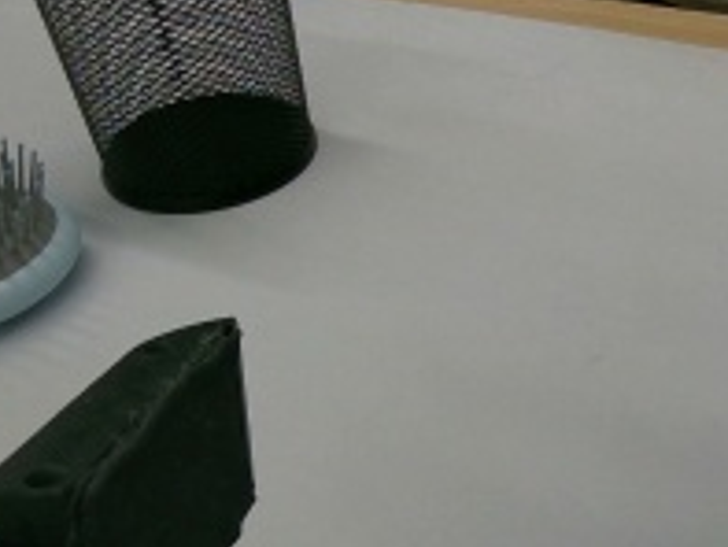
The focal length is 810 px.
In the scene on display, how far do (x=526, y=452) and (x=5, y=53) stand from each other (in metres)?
0.368

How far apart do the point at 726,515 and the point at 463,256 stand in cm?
12.0

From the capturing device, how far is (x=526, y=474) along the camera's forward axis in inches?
7.54

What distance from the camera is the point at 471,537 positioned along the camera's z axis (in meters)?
0.180

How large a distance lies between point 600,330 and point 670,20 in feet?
0.964

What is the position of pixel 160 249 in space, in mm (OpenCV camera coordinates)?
(-68, -8, 289)

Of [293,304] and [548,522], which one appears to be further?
[293,304]

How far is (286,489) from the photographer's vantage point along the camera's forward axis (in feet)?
0.654

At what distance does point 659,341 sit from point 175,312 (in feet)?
0.483

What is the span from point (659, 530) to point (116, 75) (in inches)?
8.49

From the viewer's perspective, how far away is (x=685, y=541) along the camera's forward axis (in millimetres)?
170

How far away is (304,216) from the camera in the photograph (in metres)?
0.293

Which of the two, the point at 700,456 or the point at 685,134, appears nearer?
the point at 700,456

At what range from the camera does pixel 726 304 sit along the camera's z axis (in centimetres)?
22.9

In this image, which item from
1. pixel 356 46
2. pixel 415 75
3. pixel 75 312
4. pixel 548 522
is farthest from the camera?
pixel 356 46

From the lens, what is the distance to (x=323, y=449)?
0.208m

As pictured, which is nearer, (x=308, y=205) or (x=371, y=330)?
(x=371, y=330)

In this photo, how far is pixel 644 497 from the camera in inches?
7.12

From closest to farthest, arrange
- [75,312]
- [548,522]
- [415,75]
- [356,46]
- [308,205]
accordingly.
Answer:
1. [548,522]
2. [75,312]
3. [308,205]
4. [415,75]
5. [356,46]

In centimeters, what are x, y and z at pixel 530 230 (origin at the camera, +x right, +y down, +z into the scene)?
(5.7, -1.5, 27.0)

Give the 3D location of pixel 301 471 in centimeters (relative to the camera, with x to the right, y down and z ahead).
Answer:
(-1.5, 5.0, 20.4)

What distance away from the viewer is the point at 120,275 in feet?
0.914

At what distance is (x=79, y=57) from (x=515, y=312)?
0.163m
